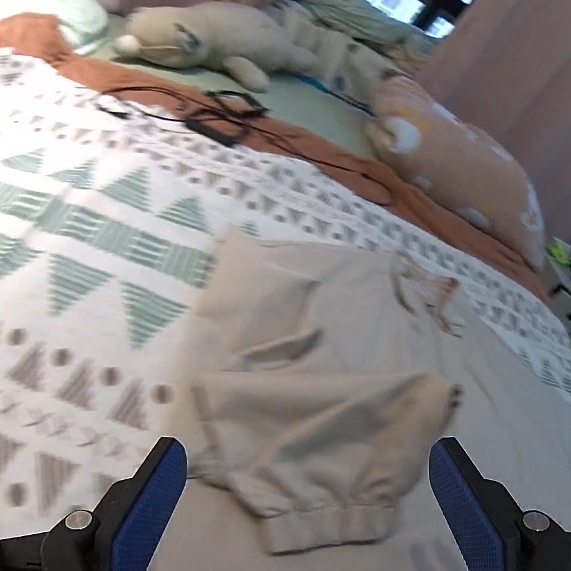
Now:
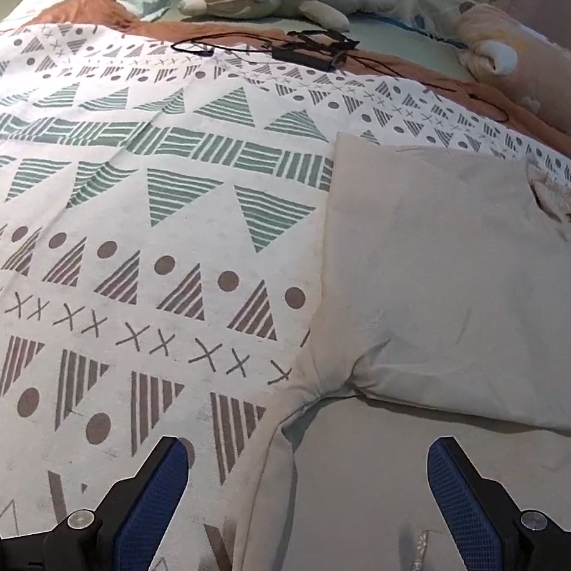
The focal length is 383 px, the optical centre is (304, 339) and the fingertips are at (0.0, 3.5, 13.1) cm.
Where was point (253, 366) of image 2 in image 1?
[129, 453]
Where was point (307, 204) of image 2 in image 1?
[183, 303]
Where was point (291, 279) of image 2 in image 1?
[161, 378]
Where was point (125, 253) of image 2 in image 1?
[29, 343]
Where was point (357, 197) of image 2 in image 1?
[226, 299]
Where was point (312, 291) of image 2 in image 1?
[178, 389]
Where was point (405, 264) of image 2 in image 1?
[256, 366]
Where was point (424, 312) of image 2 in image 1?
[267, 411]
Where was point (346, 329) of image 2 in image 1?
[200, 426]
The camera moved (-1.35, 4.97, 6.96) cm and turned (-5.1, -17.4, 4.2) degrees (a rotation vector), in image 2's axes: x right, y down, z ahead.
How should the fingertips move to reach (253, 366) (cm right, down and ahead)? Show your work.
In image 1: (129, 453)
Lens distortion: too large to triangulate
Depth ≈ 21.5 cm
Right of the camera = (x − centre x) × depth / focal length = (253 − 304) × 21.5 / 383 = -2.9 cm
Down from the camera = (y − centre y) × depth / focal length = (366 − 339) × 21.5 / 383 = 1.5 cm
From the fingertips = (right, down, depth) − fingertips = (-2.9, 1.5, 21.5) − (0.0, 3.5, 13.1) = (-2.9, -2.0, 8.4) cm
If I closed now, would that point be between the fingertips? no
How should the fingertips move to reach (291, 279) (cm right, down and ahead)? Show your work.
In image 1: (161, 378)
Lens distortion: small
Without the rotation = (161, 378) rotated by (5.1, 17.4, -4.2) degrees = (286, 348)
Shift in y = 348 − 279 = 69 px
Pixels from centre = 348 − 339 = 9 px
Depth = (focal length × move down − pixels from centre × move ahead) / shift = (383 × 4.97 − 9 × 6.96) / 69 = (1903.51 − 62.64) / 69 = 1840.87 / 69 = 26.7 cm
Right of the camera = (x − centre x) × depth / focal length = (291 − 304) × 26.7 / 383 = -0.9 cm
Down from the camera = (y − centre y) × depth / focal length = (279 − 339) × 26.7 / 383 = -4.2 cm
From the fingertips = (right, down, depth) − fingertips = (-0.9, -4.2, 26.7) − (0.0, 3.5, 13.1) = (-0.9, -7.7, 13.6) cm
If I closed now, would that point be between the fingertips? no
